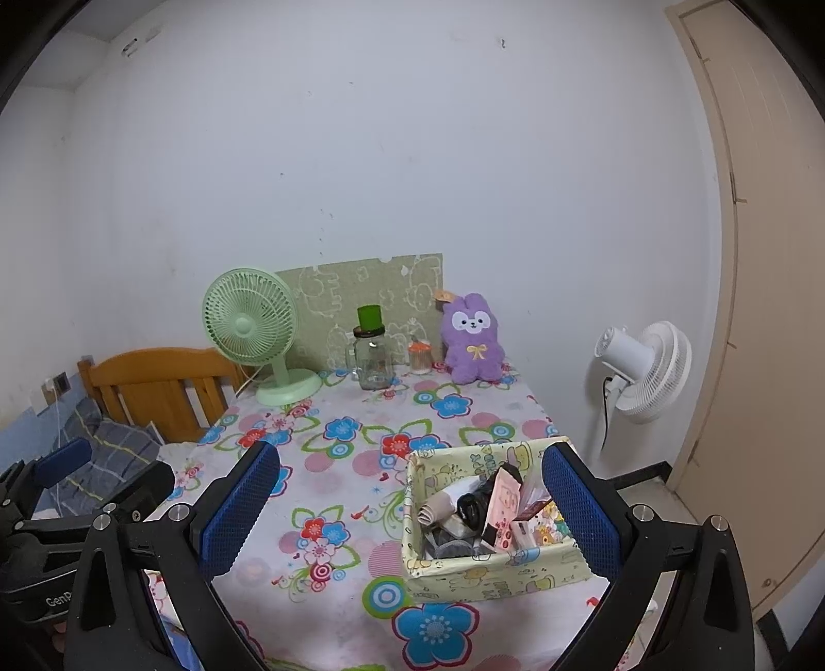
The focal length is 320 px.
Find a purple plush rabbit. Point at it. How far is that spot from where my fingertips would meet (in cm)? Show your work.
Where the fingertips would meet: pixel (412, 441), depth ≈ 12.9 cm
Purple plush rabbit: pixel (468, 327), depth ≈ 71.8 cm
Ahead = object depth - fingertip depth = 71.8 - 12.9 = 58.9 cm
Right of the fingertips ≈ 13.2 cm
Down from the fingertips ≈ -9.6 cm
Total distance = √(ahead² + right² + down²) = √(58.9² + 13.2² + (-9.6)²) = 61.1 cm
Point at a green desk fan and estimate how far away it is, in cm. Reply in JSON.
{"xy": [250, 315], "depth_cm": 56.9}
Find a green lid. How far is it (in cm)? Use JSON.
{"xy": [367, 313], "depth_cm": 67.4}
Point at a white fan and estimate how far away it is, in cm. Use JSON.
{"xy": [651, 366], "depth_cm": 64.0}
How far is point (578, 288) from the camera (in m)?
0.784
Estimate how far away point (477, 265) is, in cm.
76.5
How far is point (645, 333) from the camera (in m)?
0.707
